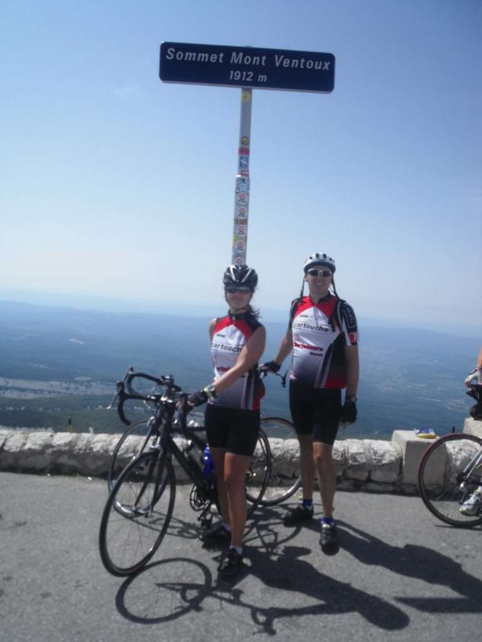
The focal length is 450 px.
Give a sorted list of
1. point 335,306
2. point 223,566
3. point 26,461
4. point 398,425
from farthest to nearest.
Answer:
1. point 398,425
2. point 26,461
3. point 335,306
4. point 223,566

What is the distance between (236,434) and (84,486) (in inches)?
82.9

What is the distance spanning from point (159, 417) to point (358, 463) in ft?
7.82

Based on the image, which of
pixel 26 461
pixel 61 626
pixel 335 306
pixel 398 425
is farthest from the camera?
pixel 398 425

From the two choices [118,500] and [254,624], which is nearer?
[254,624]

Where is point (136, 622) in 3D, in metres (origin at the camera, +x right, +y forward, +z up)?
(-0.62, 2.65, -1.79)

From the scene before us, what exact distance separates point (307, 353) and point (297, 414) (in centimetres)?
57

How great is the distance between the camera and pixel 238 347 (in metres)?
3.38

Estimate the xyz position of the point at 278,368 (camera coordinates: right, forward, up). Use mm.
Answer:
(349, 4102, -435)

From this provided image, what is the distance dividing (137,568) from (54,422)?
2732 cm

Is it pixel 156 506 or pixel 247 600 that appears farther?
pixel 156 506

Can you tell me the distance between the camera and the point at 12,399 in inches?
1658

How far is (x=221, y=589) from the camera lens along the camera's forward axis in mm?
3029

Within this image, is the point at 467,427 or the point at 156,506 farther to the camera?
the point at 467,427

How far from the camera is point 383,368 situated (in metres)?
78.9

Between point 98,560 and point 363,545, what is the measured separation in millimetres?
2097

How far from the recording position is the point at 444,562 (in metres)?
3.48

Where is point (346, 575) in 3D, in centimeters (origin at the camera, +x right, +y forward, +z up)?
(77, 325, -185)

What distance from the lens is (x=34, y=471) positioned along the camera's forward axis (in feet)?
15.6

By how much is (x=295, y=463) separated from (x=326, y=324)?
1755mm

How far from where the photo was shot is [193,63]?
441 centimetres

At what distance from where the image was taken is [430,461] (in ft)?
14.6

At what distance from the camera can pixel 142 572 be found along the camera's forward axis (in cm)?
319
